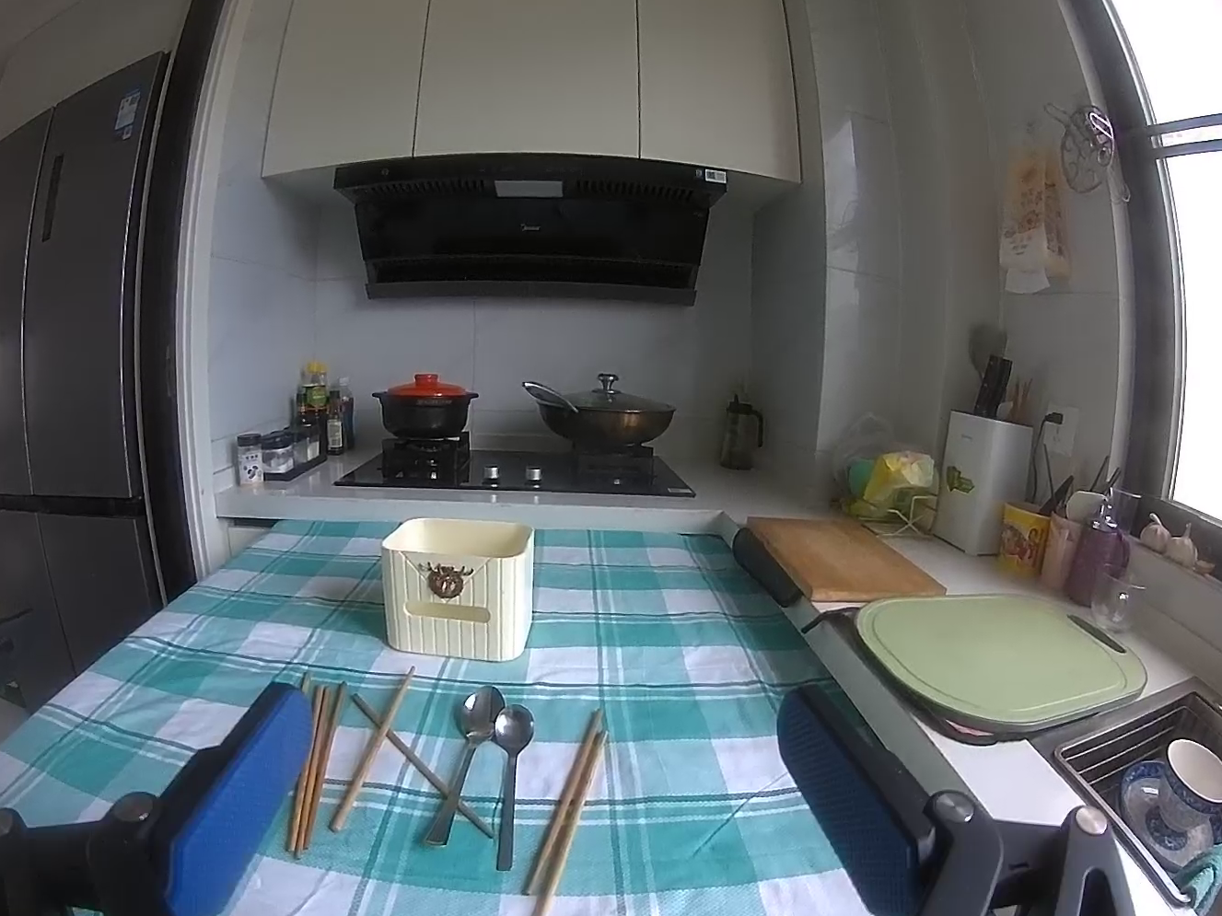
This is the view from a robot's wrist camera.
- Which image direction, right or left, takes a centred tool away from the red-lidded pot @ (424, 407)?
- right
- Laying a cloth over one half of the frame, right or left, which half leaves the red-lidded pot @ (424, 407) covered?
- left
